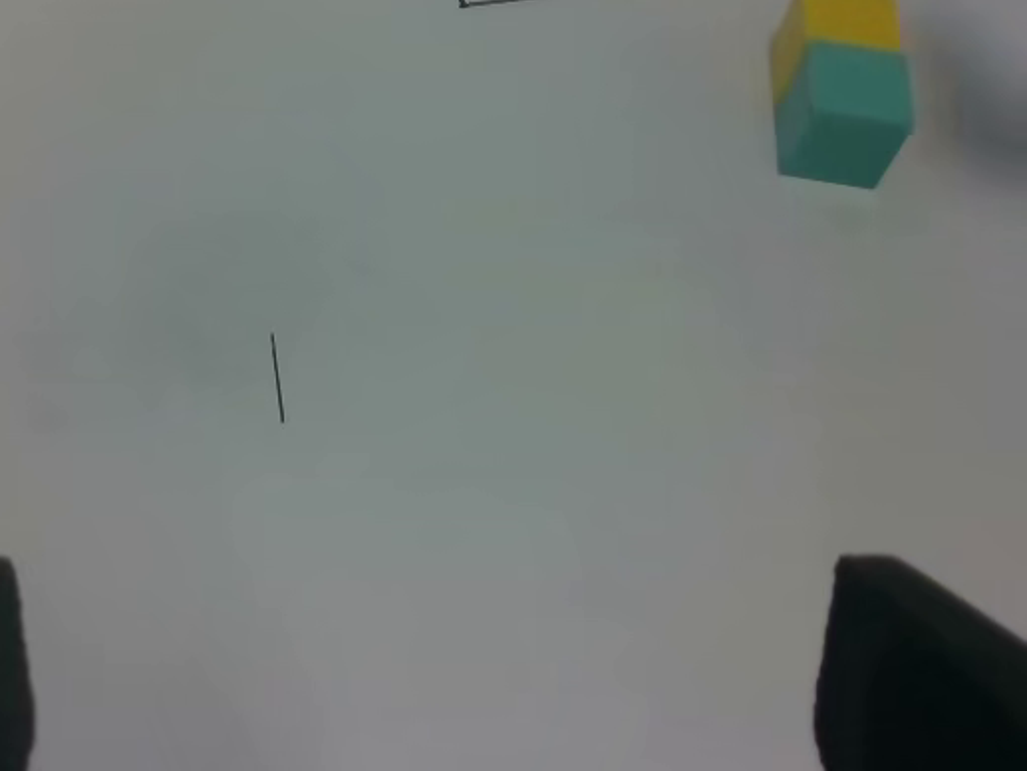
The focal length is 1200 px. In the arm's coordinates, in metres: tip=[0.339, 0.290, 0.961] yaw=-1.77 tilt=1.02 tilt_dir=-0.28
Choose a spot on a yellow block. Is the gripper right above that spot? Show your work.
Yellow block: pixel (831, 10)
Where the gripper would land: below the image
Offset right in the image ≈ 0.199 m
Offset up in the image ≈ 0.331 m
Image right, in the arm's axes = (cos(yaw), sin(yaw)) = (cos(-1.77), sin(-1.77)) = (-0.198, -0.980)
Image up, in the arm's axes = (-sin(yaw), cos(yaw)) = (0.980, -0.198)
Move = offset right × image right + offset up × image up = 0.199 × (-0.198, -0.980) + 0.331 × (0.980, -0.198) = (0.285, -0.261) m
Target = tip + move = (0.339, 0.290) + (0.285, -0.261) = (0.624, 0.029) m
Distance to move = √(0.285² + (-0.261)²) = 0.386 m
Lined up (within 0.02 m)? 0.386 ≥ 0.02, so no
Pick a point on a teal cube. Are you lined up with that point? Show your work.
Teal cube: pixel (843, 116)
Where the gripper would land: below the image
Offset right in the image ≈ 0.193 m
Offset up in the image ≈ 0.276 m
Image right, in the arm's axes = (cos(yaw), sin(yaw)) = (cos(-1.77), sin(-1.77)) = (-0.198, -0.980)
Image up, in the arm's axes = (-sin(yaw), cos(yaw)) = (0.980, -0.198)
Move = offset right × image right + offset up × image up = 0.193 × (-0.198, -0.980) + 0.276 × (0.980, -0.198) = (0.232, -0.244) m
Target = tip + move = (0.339, 0.290) + (0.232, -0.244) = (0.571, 0.046) m
Distance to move = √(0.232² + (-0.244)²) = 0.337 m
Lined up (within 0.02 m)? 0.337 ≥ 0.02, so no
